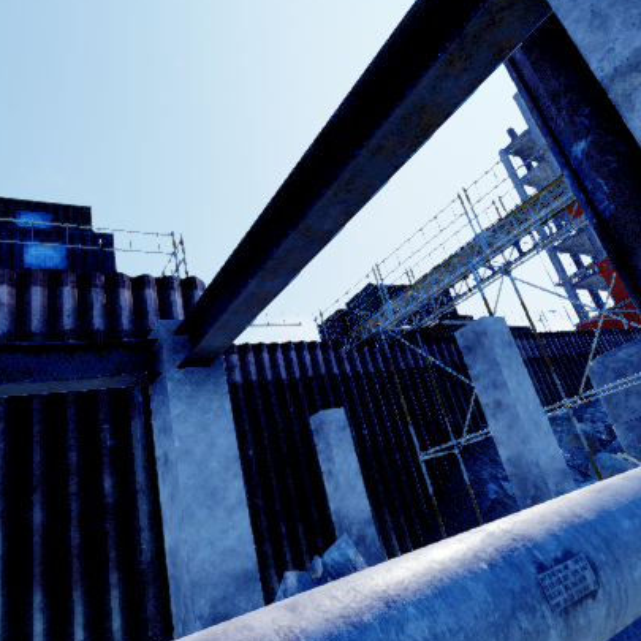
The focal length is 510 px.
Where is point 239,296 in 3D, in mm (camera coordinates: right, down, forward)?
(-622, -200, 3931)

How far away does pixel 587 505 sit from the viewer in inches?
115

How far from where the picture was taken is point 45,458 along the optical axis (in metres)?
8.44

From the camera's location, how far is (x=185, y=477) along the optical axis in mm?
4736

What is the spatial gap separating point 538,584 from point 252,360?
540 inches

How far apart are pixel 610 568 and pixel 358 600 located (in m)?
1.43

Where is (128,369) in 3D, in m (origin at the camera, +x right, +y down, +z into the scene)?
(-1.90, 0.46, 5.15)

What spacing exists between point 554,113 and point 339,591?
13.2ft

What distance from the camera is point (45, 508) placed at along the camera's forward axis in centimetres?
817

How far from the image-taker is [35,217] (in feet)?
49.6

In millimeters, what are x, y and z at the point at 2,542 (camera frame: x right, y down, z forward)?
(-4571, 3144, 7726)

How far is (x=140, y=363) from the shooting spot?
5.23 metres

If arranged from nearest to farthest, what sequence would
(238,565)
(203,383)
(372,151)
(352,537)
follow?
(372,151) < (238,565) < (203,383) < (352,537)

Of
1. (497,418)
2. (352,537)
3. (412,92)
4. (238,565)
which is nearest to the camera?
(412,92)

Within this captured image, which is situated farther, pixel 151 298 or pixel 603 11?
pixel 151 298

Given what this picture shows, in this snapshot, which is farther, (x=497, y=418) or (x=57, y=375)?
(x=497, y=418)

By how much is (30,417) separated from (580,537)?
8426 mm

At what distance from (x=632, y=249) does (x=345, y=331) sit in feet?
83.6

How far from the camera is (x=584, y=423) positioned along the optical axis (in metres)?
21.1

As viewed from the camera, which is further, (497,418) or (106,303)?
(106,303)

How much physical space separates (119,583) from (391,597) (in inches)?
300

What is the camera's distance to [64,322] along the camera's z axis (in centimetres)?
938

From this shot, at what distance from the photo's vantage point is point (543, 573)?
94.1 inches
